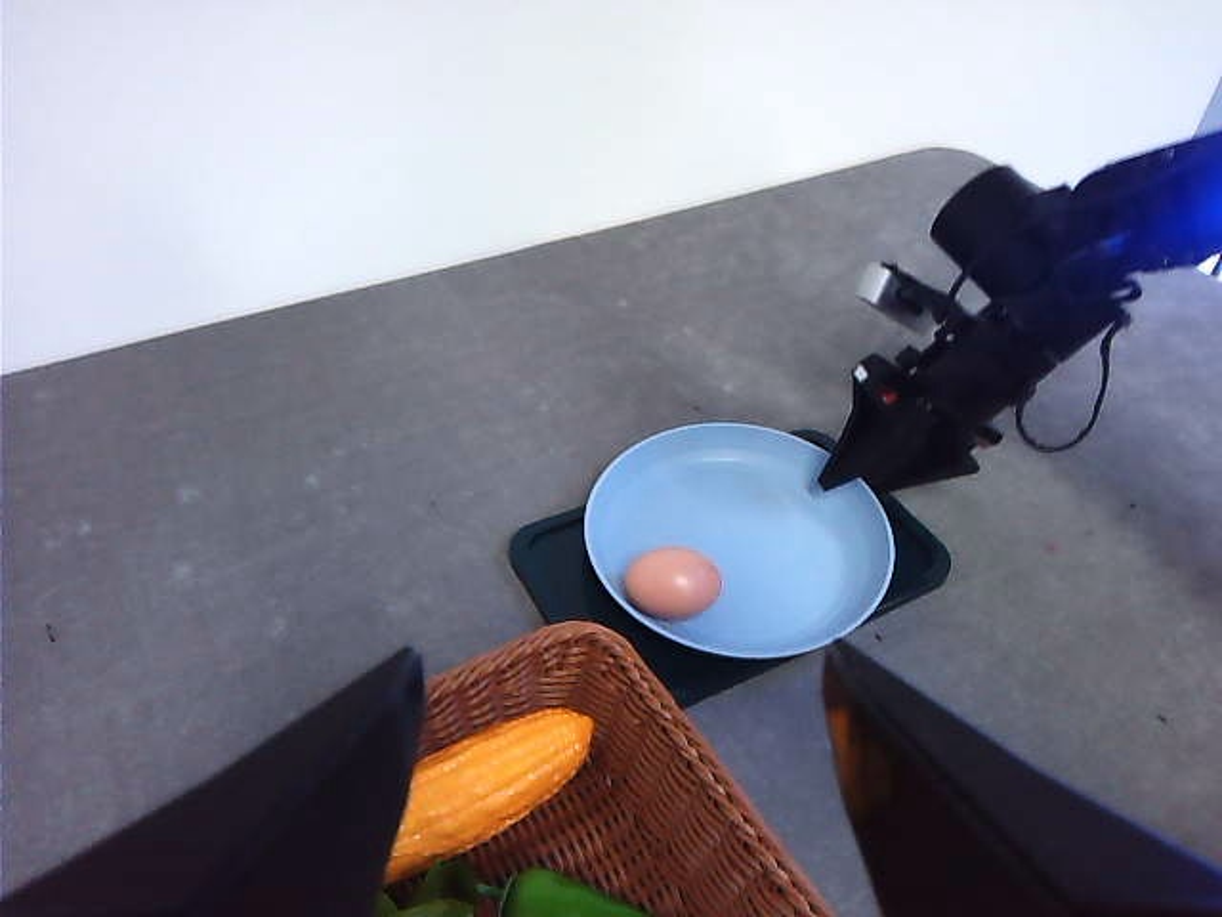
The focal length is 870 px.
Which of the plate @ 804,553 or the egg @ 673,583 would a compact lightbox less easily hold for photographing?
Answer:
The plate
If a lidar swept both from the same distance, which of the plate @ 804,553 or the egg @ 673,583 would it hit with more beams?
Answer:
The plate
